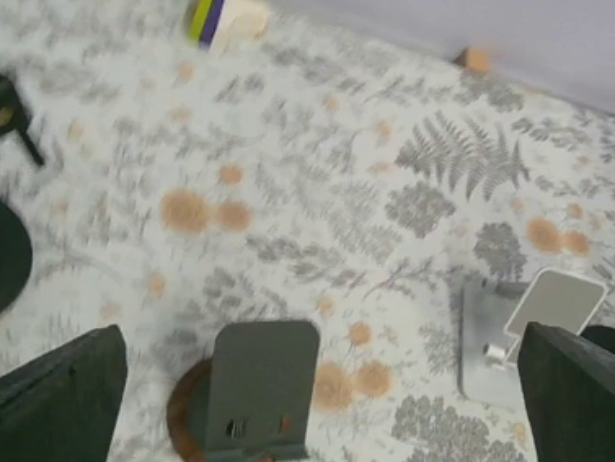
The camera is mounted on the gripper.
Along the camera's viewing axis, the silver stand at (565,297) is 538 mm out.
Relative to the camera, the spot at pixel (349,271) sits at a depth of 603 mm.
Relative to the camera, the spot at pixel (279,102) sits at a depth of 652 mm.
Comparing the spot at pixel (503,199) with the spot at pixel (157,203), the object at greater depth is the spot at pixel (503,199).
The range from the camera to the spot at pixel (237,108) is 632 mm.
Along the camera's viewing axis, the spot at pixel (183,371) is 520 mm out.
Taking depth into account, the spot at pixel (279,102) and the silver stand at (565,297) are 305 mm apart.
